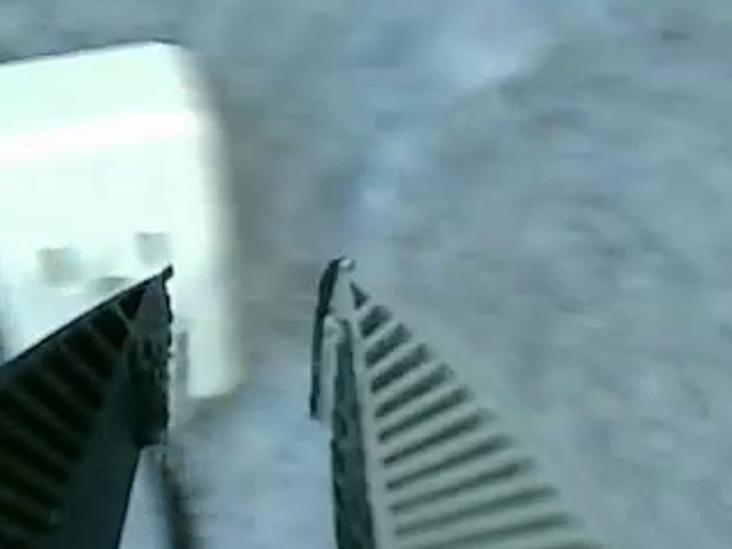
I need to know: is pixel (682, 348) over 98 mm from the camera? Yep.
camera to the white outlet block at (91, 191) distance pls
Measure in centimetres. 13.4 cm.
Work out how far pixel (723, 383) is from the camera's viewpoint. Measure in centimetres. 17.5 cm.
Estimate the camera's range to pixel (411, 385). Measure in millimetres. 111 mm.
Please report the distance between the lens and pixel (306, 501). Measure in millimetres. 185 mm.
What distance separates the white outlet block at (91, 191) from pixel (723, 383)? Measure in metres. 0.103 m.
